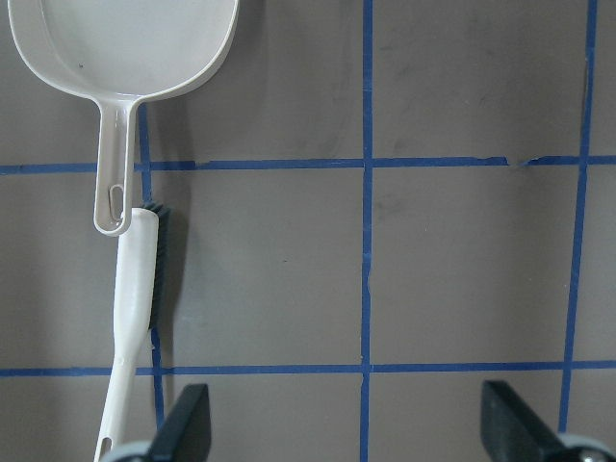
[INFO] the dustpan handle @ 116,140 left-right relation to gripper: left
[INFO] forward gap from the gripper tips along the approach axis to the dustpan handle @ 116,140 (cm): 26.8
[INFO] vertical error from the gripper axis to the dustpan handle @ 116,140, wrist view (cm): up: 11.9
